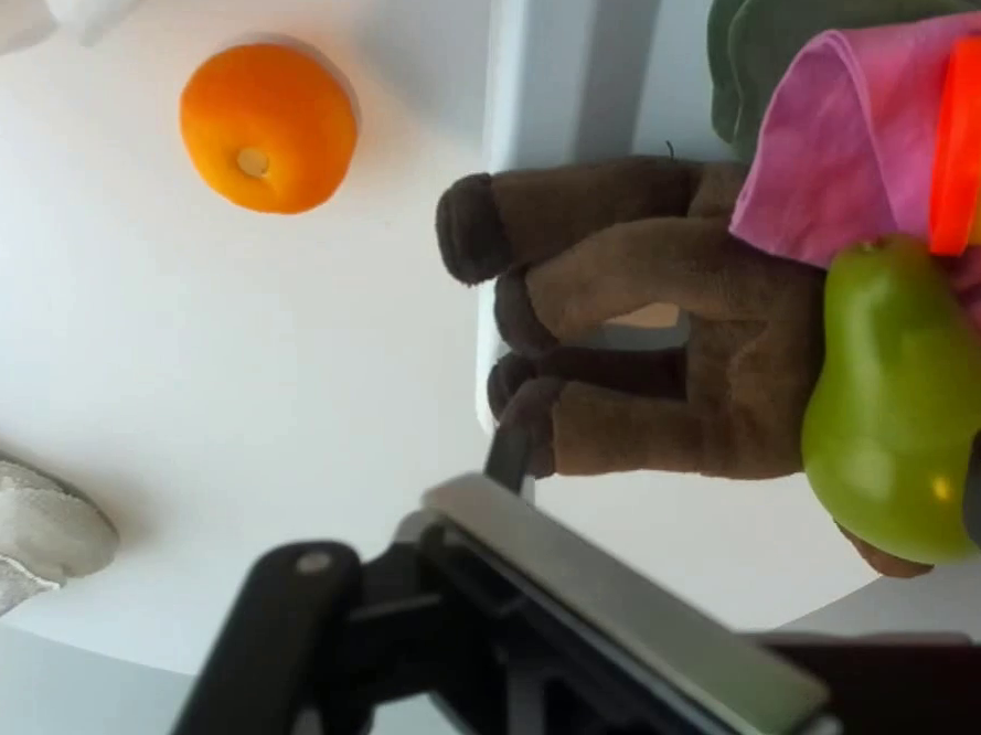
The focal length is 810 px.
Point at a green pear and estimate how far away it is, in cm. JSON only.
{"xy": [918, 383], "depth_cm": 20.7}
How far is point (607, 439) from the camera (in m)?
0.257
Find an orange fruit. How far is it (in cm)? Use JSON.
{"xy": [266, 104], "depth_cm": 37.0}
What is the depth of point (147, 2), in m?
0.368
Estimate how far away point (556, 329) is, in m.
0.253
